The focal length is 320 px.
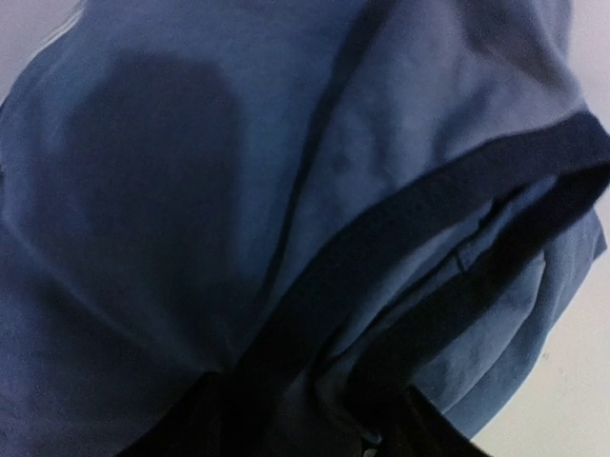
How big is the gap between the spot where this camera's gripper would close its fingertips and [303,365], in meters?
0.026

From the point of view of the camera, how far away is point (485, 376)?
0.298 feet

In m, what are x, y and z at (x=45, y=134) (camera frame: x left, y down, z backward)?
(0.063, -0.022, -0.060)

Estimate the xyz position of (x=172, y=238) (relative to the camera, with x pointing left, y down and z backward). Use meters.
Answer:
(0.030, 0.003, -0.070)

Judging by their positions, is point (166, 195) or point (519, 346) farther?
point (519, 346)

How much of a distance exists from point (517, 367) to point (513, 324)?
0.022 metres

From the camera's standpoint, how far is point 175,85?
6.4cm

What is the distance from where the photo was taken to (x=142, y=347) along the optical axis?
7.3 cm

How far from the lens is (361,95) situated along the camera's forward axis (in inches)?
2.48

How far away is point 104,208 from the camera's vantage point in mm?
67

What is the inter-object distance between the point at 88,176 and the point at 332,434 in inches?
3.77

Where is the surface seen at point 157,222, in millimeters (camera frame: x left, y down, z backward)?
(33, 0, -69)

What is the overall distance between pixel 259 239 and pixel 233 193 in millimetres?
12

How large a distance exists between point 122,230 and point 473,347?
10.0 cm

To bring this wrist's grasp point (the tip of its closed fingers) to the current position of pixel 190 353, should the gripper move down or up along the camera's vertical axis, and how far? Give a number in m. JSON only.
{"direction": "up", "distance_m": 0.019}

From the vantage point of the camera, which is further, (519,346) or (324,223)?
(519,346)

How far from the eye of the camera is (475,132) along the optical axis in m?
0.066

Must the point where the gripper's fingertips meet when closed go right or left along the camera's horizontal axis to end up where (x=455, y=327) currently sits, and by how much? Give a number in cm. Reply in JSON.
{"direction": "right", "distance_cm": 4.2}

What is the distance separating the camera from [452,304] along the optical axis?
0.081 m

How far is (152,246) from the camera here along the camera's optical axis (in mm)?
70

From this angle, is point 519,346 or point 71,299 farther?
point 519,346

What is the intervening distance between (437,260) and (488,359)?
41 millimetres

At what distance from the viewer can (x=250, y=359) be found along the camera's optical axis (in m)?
0.076

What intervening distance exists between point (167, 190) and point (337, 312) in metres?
0.047

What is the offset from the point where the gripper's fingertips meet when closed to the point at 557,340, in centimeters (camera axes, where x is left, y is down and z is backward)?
(-12.1, 0.3, -2.2)
